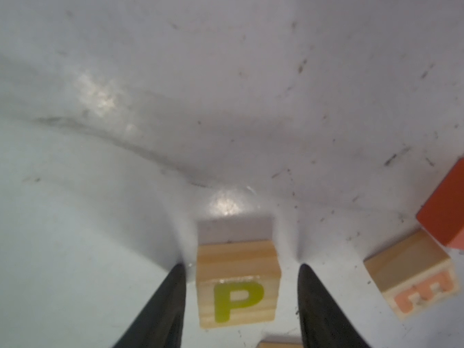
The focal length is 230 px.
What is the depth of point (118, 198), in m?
0.076
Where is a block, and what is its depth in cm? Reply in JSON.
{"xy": [237, 273], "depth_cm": 8.0}
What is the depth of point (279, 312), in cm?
11.8
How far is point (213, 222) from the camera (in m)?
0.085
